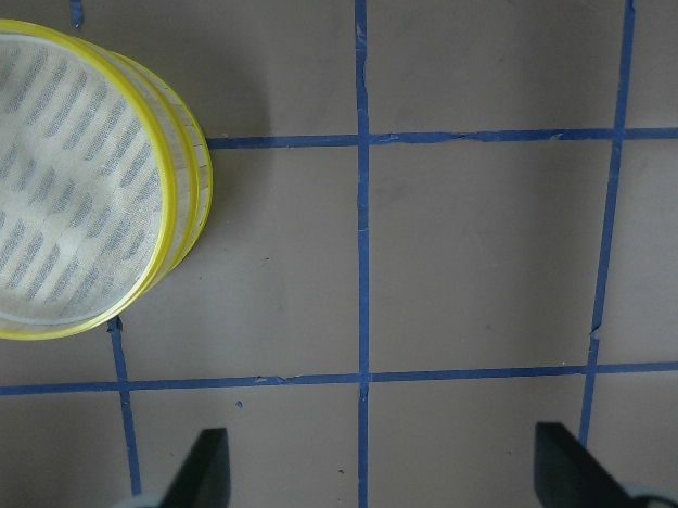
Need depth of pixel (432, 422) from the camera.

535mm

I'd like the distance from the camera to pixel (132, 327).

500mm

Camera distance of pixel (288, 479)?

547mm

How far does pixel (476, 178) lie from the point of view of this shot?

470mm

